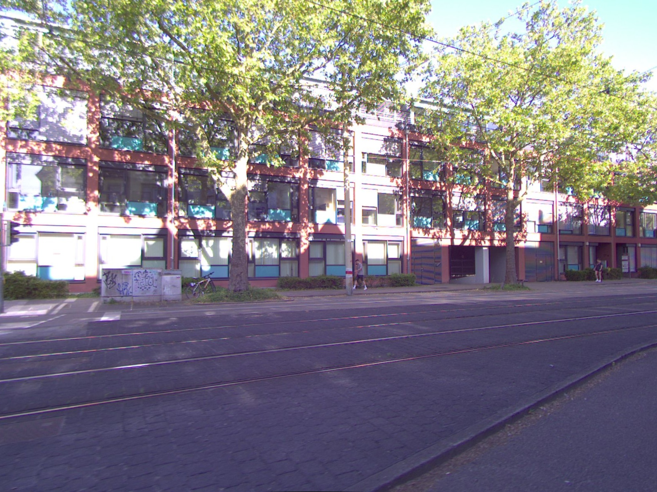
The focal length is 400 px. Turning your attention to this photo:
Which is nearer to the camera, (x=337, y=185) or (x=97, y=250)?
(x=97, y=250)

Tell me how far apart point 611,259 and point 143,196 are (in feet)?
134

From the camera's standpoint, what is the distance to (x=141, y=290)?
16618mm

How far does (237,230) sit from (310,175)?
8538 mm

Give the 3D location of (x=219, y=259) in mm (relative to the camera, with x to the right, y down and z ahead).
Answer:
(-6130, 737, 22614)

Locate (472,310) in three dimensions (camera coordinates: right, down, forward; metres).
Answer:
(3.92, 1.69, 11.14)

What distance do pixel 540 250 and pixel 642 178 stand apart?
9.56m

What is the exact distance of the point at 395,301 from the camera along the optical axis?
14.8m

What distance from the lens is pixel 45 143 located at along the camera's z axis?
18.7 m

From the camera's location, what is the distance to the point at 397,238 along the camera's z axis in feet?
90.5

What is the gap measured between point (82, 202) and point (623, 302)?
22.4 meters

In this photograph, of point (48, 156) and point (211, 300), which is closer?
point (211, 300)

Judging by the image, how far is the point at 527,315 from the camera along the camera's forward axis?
987cm

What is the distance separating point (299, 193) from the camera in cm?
2430

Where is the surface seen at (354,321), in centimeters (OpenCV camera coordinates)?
(58, 166, 928)

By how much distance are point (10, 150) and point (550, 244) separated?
3683 cm

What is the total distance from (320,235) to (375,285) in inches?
176

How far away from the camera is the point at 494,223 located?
3159cm

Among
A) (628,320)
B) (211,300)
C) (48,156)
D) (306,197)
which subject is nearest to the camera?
(628,320)

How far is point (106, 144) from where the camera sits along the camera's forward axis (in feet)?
65.0

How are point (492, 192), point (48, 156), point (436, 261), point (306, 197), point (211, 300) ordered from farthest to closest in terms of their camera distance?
1. point (492, 192)
2. point (436, 261)
3. point (306, 197)
4. point (48, 156)
5. point (211, 300)

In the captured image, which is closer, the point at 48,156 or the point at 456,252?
the point at 48,156

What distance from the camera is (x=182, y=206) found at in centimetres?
2193
